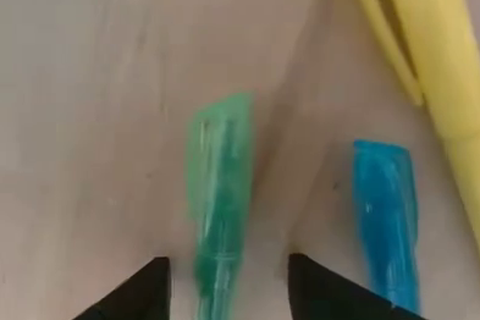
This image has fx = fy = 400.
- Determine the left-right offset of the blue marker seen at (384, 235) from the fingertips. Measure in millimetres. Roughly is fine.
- 36 millimetres right
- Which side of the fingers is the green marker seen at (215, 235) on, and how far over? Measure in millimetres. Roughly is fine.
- 5 millimetres left
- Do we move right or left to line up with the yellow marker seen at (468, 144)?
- right
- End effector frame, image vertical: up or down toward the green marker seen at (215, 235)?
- up
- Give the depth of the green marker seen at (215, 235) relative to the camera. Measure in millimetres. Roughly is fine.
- 103 millimetres
